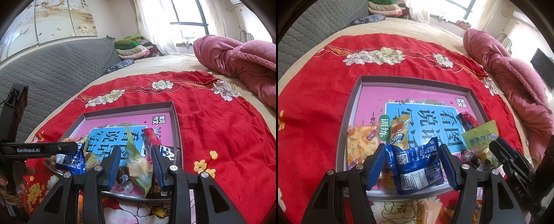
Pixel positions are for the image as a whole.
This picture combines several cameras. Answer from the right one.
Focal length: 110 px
> Report the depth value at the tray at (x=350, y=120).
[A] 70.1 cm
[B] 33.5 cm
[C] 146.6 cm
[D] 16.0 cm
D
> How far away from the viewer does the blue snack packet at (x=419, y=169) sit?
[A] 19.7 cm
[B] 10.6 cm
[C] 5.7 cm
[D] 3.1 cm
B
> Roughly how far is the surface at (x=368, y=88) from the blue snack packet at (x=419, y=169) in the actual scene?
[A] 19.7 cm
[B] 38.0 cm
A
> Looking at this photo, is the surface at (x=425, y=29) or the surface at (x=368, y=88) farther from where the picture was taken?
[A] the surface at (x=425, y=29)
[B] the surface at (x=368, y=88)
A
> Depth of the surface at (x=368, y=188) from the viewer?
[A] 12.0 cm
[B] 1.5 cm
[C] 3.0 cm
[D] 6.0 cm
D
> Estimate how far from the lens the surface at (x=332, y=159) is.
[A] 12.4 cm
[B] 25.2 cm
A
> Estimate the true distance between the surface at (x=332, y=159) and the tray at (x=350, y=120).
[A] 7.3 cm
[B] 26.6 cm
[C] 14.0 cm
A
> The surface at (x=424, y=42) — depth?
[A] 23.4 cm
[B] 33.2 cm
[C] 47.1 cm
C
